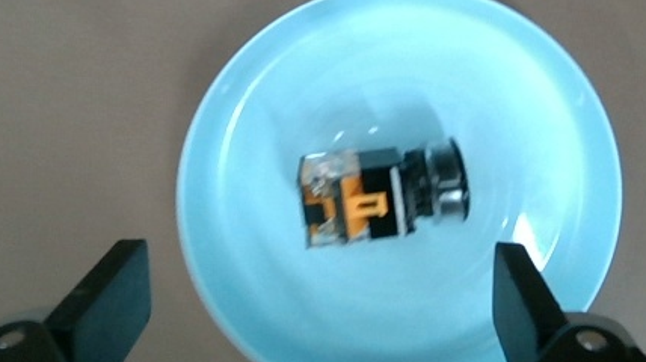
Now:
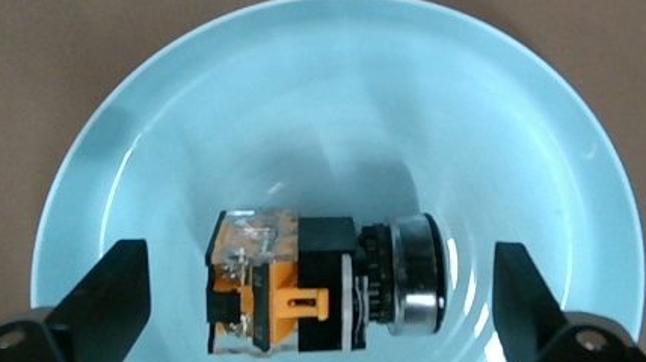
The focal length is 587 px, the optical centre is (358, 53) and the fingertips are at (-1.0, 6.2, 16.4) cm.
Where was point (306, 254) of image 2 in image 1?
[366, 171]
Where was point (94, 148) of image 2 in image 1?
[206, 124]
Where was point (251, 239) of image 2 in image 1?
[326, 167]
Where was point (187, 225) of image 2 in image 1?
[279, 169]
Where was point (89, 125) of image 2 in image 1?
[201, 109]
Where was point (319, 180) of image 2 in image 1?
[369, 124]
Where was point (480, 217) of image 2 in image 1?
[491, 136]
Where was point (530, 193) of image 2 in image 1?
[528, 117]
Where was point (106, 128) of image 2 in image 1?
[212, 109]
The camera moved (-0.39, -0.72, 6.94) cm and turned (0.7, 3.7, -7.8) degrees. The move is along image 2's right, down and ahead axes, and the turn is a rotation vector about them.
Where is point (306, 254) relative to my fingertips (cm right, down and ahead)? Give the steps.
In image 1: (366, 171)
Lens distortion: small
Corrected for the turn = (366, 171) rotated by (-0.7, -3.7, 7.8) degrees = (311, 176)
Parallax in y = 176 - 254 = -78 px
Pixels from centre = 176 - 53 = 123 px
Depth = (focal length * move down - pixels from centre * move ahead) / parallax = (587 * (-0.72) - 123 * 6.94) / (-78) = (-422.64 - 853.62) / (-78) = -1276.26 / (-78) = 16.4 cm
Right of the camera = (x - centre x) * depth / focal length = (306 - 358) * 16.4 / 587 = -1.5 cm
Down from the camera = (y - centre y) * depth / focal length = (254 - 53) * 16.4 / 587 = 5.6 cm
From the fingertips = (right, down, depth) - fingertips = (-1.5, 5.6, 16.4) - (-1.0, 6.2, 16.4) = (-0.5, -0.6, 0.0) cm
Between the fingers? yes
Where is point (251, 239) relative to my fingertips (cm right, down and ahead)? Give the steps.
In image 1: (326, 167)
Lens distortion: small
Corrected for the turn = (326, 167) rotated by (-0.7, -3.7, 7.8) degrees = (272, 167)
Parallax in y = 167 - 239 = -72 px
Pixels from centre = 167 - 53 = 114 px
Depth = (focal length * move down - pixels from centre * move ahead) / parallax = (587 * (-0.72) - 114 * 6.94) / (-72) = (-422.64 - 791.16) / (-72) = -1213.8 / (-72) = 16.9 cm
Right of the camera = (x - centre x) * depth / focal length = (251 - 358) * 16.9 / 587 = -3.1 cm
Down from the camera = (y - centre y) * depth / focal length = (239 - 53) * 16.9 / 587 = 5.4 cm
From the fingertips = (right, down, depth) - fingertips = (-3.1, 5.4, 16.9) - (-1.0, 6.2, 16.4) = (-2.1, -0.8, 0.5) cm
Between the fingers? maybe
